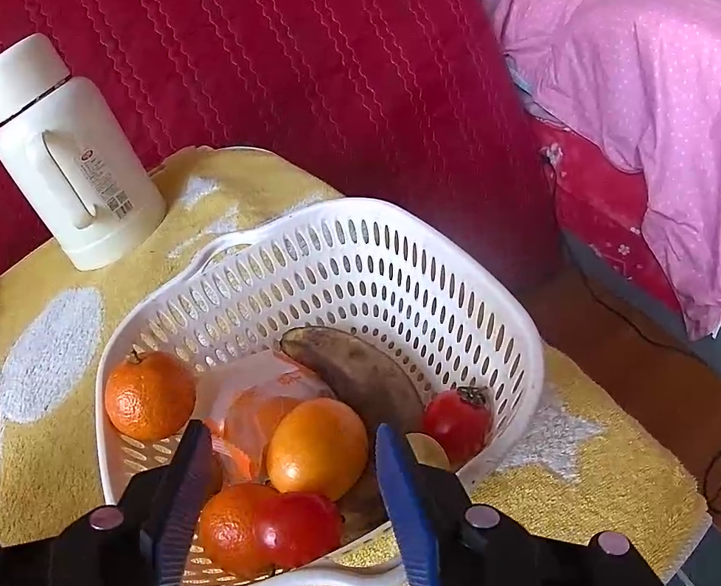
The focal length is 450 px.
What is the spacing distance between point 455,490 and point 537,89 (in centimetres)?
117.6

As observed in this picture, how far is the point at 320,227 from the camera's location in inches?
9.28

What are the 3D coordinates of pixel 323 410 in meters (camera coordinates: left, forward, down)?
(0.013, 0.164, 0.044)

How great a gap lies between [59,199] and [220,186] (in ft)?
0.543

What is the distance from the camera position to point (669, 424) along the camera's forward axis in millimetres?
799

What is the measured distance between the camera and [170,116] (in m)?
0.750

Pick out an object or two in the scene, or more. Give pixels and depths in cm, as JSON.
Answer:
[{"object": "crumpled plastic bag", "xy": [253, 403], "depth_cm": 16.9}, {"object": "basket", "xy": [443, 278], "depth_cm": 20.1}, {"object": "red tomato-like fruit", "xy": [298, 528], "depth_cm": 12.5}, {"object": "browned banana", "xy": [362, 374], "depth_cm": 20.4}, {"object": "smoother orange", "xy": [317, 448], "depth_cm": 15.3}]

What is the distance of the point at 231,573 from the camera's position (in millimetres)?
127

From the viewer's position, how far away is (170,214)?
44.2cm

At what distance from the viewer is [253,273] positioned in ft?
0.770

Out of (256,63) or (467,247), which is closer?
(256,63)

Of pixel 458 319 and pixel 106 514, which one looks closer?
pixel 106 514

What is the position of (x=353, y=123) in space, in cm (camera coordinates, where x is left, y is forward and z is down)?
(0.6, 87.6, -34.3)

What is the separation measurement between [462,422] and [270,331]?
12.5cm

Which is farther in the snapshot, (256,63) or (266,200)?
(256,63)

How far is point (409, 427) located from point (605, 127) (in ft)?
3.231

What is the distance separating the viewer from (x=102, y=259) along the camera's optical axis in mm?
402

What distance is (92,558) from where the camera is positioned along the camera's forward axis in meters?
0.056
